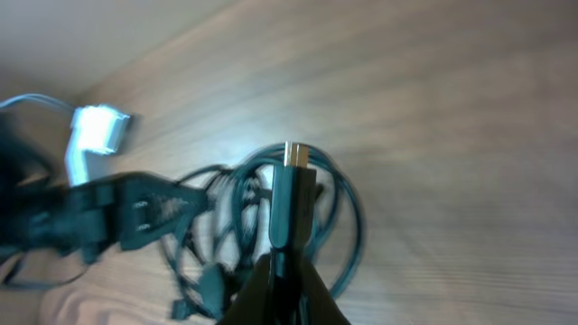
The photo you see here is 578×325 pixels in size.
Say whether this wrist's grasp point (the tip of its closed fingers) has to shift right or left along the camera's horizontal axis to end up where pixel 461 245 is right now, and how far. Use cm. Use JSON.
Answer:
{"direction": "right", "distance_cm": 19.1}

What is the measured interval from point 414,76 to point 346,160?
0.461 feet

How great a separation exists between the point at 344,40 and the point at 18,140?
1.351 ft

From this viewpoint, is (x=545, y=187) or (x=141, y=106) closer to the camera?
(x=545, y=187)

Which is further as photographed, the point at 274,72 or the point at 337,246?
the point at 274,72

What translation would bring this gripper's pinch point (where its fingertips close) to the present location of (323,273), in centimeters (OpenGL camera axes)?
(5.0, -11.3, -29.4)

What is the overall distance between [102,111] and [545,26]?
45.8 centimetres

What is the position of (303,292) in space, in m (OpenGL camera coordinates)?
(0.004, -0.030, -0.067)

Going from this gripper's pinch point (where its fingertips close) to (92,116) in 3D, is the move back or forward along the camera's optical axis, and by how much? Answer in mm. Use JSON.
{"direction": "forward", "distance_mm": 157}

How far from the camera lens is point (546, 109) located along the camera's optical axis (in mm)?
301

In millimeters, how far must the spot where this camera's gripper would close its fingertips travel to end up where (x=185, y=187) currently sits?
204

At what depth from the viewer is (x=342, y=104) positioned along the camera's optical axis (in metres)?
0.426

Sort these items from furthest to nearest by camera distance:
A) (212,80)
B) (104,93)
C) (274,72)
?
(104,93) → (212,80) → (274,72)

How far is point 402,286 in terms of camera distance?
0.337 m

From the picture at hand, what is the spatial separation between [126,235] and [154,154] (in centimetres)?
42.6

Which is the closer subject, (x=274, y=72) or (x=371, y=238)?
(x=371, y=238)

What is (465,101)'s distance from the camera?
34.2 cm

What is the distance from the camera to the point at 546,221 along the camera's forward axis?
0.283m

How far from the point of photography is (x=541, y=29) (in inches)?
12.51

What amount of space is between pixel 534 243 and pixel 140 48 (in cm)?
83.8

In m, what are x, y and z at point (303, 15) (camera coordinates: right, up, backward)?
(0.031, 0.251, -0.500)

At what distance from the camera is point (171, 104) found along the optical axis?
0.650 metres

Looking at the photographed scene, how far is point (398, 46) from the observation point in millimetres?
399

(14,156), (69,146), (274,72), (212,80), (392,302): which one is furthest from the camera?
(69,146)

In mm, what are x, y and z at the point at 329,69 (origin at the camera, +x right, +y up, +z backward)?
(67, 143, -451)

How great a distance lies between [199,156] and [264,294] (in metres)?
0.526

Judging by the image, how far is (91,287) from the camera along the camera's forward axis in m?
0.667
